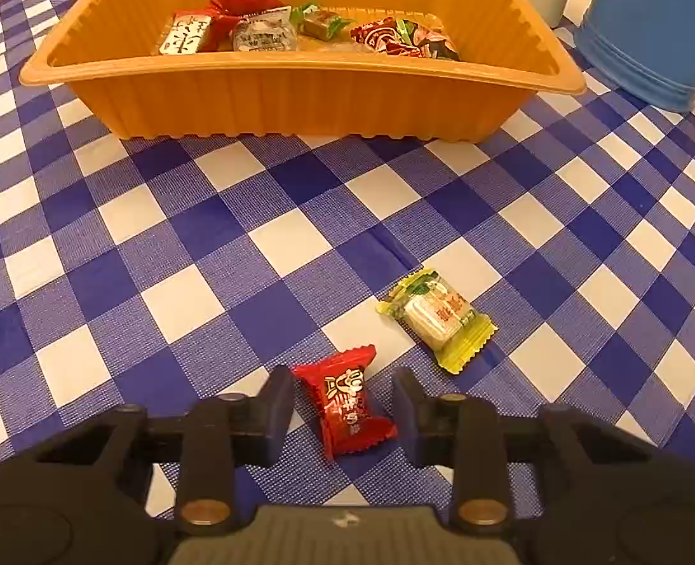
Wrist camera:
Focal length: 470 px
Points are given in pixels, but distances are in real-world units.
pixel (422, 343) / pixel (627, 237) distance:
14 centimeters
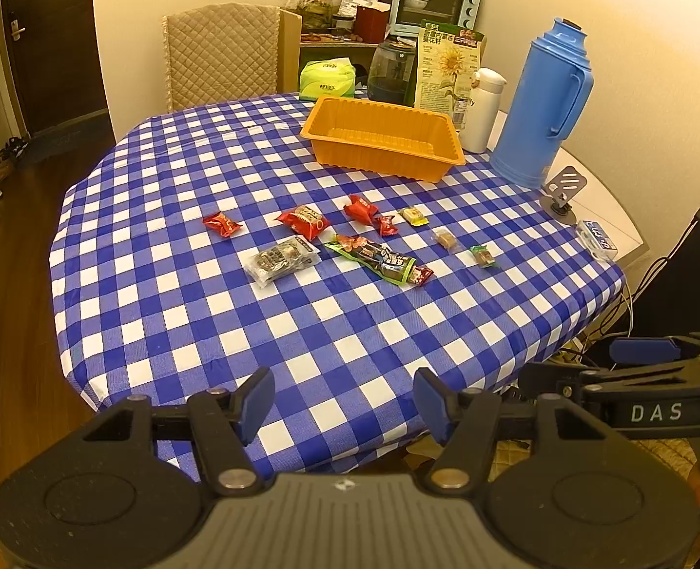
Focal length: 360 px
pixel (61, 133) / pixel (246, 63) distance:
222 centimeters
